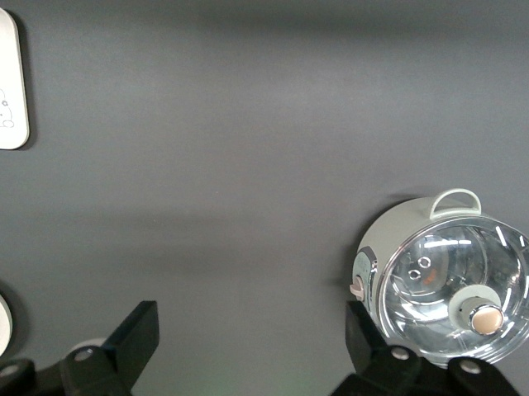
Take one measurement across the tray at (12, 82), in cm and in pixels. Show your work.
Real size: about 20.1 cm
Edge pixels: (14, 21), (14, 149)
Apparent size = 149 - 21 = 128 px
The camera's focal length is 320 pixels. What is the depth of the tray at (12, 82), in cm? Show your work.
Distance = focal length * real size / apparent size = 320 * 20.1 / 128 = 50.2 cm
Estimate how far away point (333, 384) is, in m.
0.64
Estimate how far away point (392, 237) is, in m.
0.47
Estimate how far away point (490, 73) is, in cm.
51.6
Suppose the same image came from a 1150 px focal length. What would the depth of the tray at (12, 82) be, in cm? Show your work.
Distance = focal length * real size / apparent size = 1150 * 20.1 / 128 = 180.6 cm
